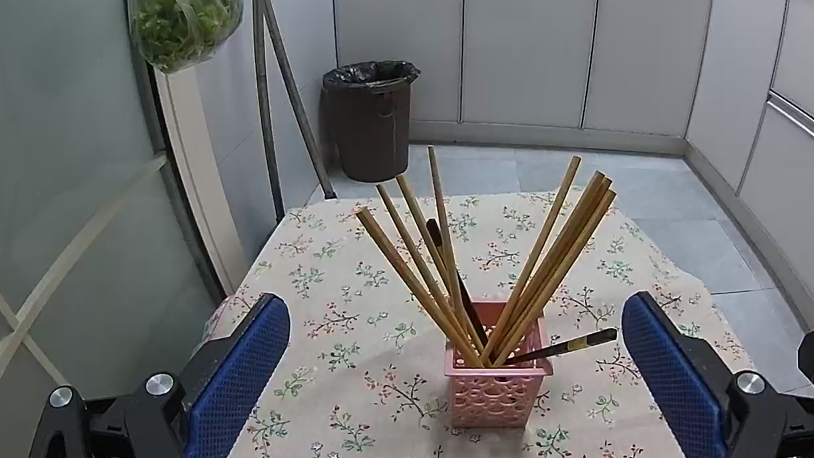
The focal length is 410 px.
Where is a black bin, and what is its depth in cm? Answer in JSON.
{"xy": [367, 96], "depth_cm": 103.3}
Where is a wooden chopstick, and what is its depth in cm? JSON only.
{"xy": [452, 333], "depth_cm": 29.2}
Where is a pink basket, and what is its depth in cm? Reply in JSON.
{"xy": [485, 396], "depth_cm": 28.6}
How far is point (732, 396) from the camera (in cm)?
6.1
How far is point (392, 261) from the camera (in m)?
0.26
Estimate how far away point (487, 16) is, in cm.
115.5
